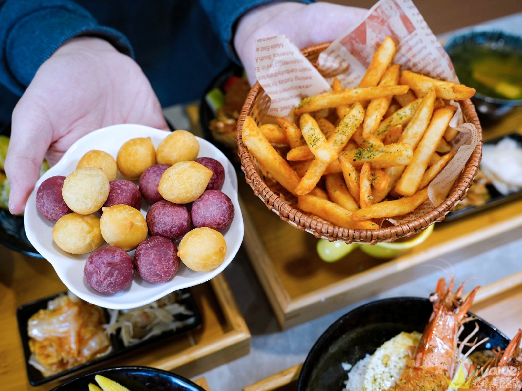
[request] Let me know whether the golden fried dough ball located at [184, 182] exceeds 5 centimeters in width. Write 1 for yes and 0 for no.
[reply] 0
[request] Who is nearer to the camera, the white scalloped plate located at [76, 263] or the black rectangular dish located at [115, 339]?
[reply] The nearer to the camera, of the white scalloped plate located at [76, 263] and the black rectangular dish located at [115, 339], is the white scalloped plate.
[request] Distance of the french fry located at [347, 97] from the lens? Round it.
[reply] The french fry located at [347, 97] sits 45 centimeters from the camera.
[request] What's the camera's distance to the woven rattan basket located at [321, 226]? Round it.
[reply] The z-distance from the camera to the woven rattan basket located at [321, 226] is 39 centimeters.
[request] Does the white scalloped plate located at [76, 263] measure wider than 9 centimeters across? Write 1 for yes and 0 for no.
[reply] 1
[request] I'd like to know the width of the woven rattan basket located at [321, 226]. Round it.
[reply] In reality, the woven rattan basket located at [321, 226] is 16 centimeters wide.
[request] From the golden fried dough ball located at [184, 182], how far is the woven rattan basket located at [321, 226]? Round it.
[reply] The Euclidean distance from the golden fried dough ball located at [184, 182] to the woven rattan basket located at [321, 226] measures 11 centimeters.
[request] Whats the length of the black rectangular dish located at [115, 339]
Round it.
[reply] The longest side of the black rectangular dish located at [115, 339] is approximately 15 centimeters.
